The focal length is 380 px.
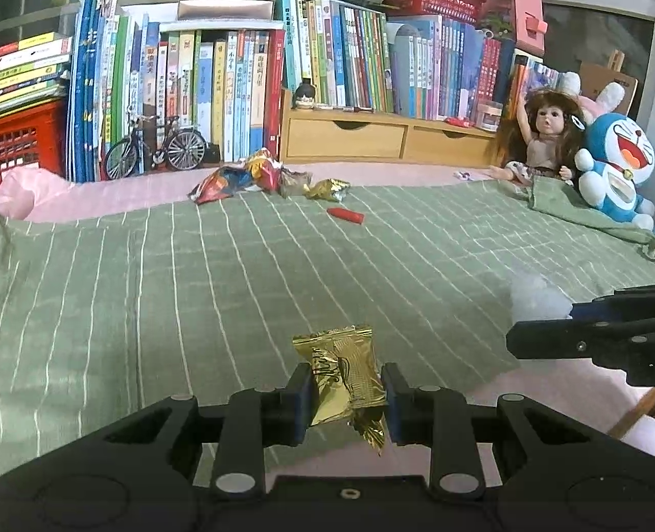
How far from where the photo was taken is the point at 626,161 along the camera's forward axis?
54.6 centimetres

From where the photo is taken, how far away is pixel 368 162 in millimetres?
682

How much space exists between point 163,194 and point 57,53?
0.286 metres

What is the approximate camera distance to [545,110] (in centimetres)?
64.9

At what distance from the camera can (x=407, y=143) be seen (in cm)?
71.4

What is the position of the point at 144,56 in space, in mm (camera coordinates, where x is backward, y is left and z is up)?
(-473, 281, 319)

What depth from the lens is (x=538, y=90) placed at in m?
0.675

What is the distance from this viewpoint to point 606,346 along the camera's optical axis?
13.0cm

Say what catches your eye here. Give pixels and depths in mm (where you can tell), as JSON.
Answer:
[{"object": "crinkled gold foil wrapper", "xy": [345, 375], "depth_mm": 139}, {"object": "green blanket", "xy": [199, 275], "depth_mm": 311}, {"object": "wire-spoked model bicycle", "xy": [156, 147]}]

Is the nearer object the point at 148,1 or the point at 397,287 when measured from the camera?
the point at 397,287

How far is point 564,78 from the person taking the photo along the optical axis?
0.709 m

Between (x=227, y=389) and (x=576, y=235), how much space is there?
550 millimetres

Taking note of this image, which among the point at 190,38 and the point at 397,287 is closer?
the point at 397,287

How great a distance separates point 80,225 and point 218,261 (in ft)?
0.620

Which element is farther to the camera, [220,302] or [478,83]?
[478,83]

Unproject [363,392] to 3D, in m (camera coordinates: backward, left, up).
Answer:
(-0.132, -0.013, -0.045)

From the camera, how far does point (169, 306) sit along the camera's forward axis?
0.272m

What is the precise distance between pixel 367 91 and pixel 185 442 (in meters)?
0.739
